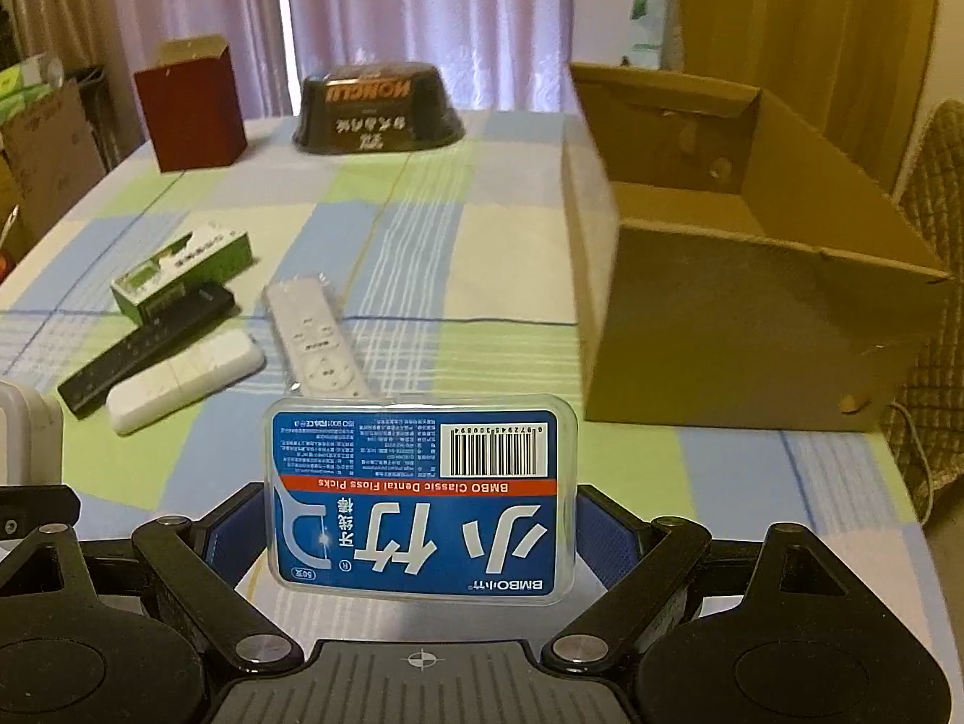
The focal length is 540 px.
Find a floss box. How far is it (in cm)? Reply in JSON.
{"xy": [423, 497], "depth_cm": 11.7}
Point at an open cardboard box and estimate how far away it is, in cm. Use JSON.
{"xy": [735, 327], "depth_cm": 23.5}
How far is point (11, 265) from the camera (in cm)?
94.3
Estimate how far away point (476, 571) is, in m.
0.114
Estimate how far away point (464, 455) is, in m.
0.117
